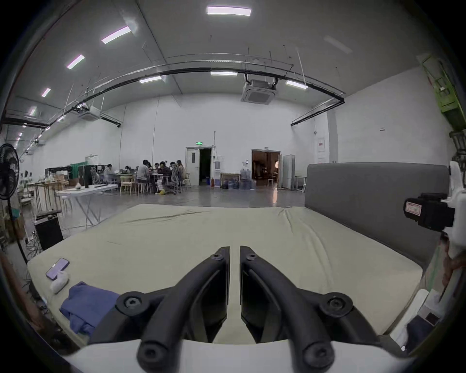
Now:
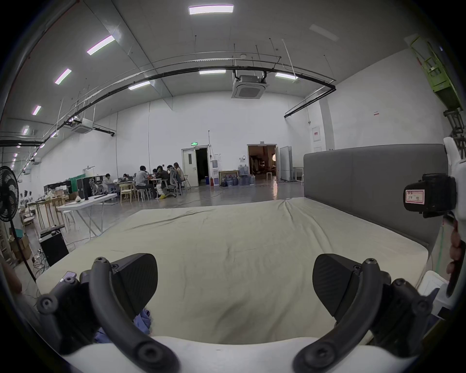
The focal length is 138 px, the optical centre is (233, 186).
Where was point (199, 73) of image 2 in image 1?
[211, 73]
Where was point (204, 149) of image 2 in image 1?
[209, 150]
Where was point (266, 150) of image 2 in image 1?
[270, 156]
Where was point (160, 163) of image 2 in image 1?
[163, 159]
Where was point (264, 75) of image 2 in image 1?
[275, 81]
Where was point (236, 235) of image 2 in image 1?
[234, 239]
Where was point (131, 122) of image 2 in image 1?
[139, 115]
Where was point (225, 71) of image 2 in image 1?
[236, 74]
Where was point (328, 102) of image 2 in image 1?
[336, 114]
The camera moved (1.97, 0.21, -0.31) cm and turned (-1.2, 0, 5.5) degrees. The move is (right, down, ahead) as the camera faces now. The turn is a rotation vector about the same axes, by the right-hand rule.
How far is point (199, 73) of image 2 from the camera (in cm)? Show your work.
Same point in image 1: (211, 73)
Lens distortion: too large to triangulate
Depth by eye ≈ 453.9 cm
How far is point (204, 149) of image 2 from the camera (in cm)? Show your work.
Same point in image 1: (209, 150)
Lens distortion: small
Corrected for the turn = (209, 150) rotated by (1.2, 0, -5.5) degrees = (205, 149)
Disparity in x = 205 - 204 = 1 px, too small to triangulate
Depth by eye ≈ 706.0 cm
